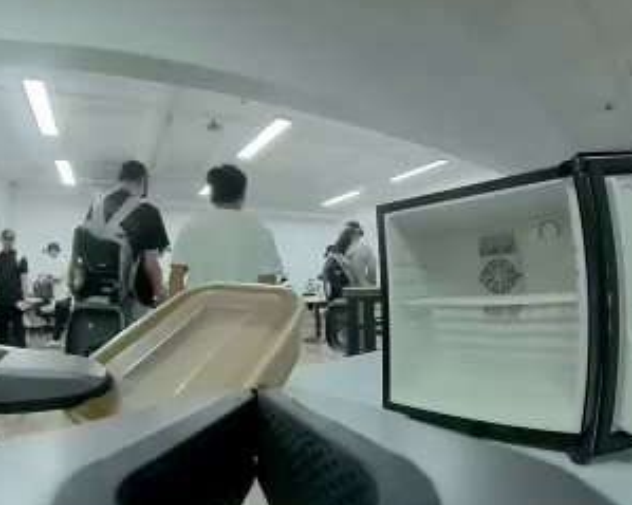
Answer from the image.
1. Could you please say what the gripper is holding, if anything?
The gripper doesn't appear to be holding anything, as its fingers look closed together.
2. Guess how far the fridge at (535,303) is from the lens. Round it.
about 21 inches
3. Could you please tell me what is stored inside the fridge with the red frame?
The frame is black, and the fridge looks empty.
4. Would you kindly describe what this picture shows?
A gripper's dark fingers point across a pale surface toward a tilted beige tray-like object and a small open fridge, with several people standing in a bright room behind.
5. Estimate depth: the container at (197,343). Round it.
about 8 inches
